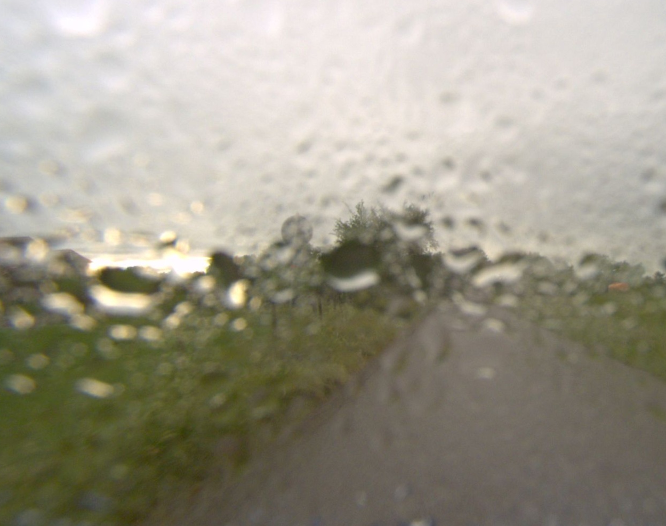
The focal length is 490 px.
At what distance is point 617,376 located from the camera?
7.78m

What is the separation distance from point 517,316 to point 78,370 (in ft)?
68.4

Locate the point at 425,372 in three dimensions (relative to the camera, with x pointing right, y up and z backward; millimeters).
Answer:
(1951, -2194, -9503)

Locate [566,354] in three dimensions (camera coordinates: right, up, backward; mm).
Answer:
(5720, -2205, -10758)

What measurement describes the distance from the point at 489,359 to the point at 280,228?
5330mm

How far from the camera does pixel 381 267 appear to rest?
26.0m

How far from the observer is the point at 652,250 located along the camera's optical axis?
27.1 ft

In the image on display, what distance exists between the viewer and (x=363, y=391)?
8.27m

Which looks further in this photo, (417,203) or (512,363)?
(417,203)

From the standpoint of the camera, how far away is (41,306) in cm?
4460

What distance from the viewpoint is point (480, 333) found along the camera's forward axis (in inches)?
647

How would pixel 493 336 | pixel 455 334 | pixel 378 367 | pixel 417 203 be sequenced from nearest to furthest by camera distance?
1. pixel 378 367
2. pixel 493 336
3. pixel 455 334
4. pixel 417 203

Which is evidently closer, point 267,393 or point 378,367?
point 267,393

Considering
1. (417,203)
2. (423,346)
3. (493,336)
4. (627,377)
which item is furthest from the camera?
(417,203)

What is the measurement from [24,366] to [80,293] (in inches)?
1519

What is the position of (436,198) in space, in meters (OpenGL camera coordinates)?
(8.09, 4.85, -35.70)

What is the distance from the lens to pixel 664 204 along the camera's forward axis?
804 centimetres

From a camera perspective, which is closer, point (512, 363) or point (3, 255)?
point (512, 363)

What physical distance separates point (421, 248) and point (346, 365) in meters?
24.8

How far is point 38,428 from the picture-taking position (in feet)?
18.4

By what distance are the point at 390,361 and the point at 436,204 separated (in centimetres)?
2575

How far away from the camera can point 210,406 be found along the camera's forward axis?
18.8ft

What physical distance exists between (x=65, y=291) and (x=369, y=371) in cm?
4275
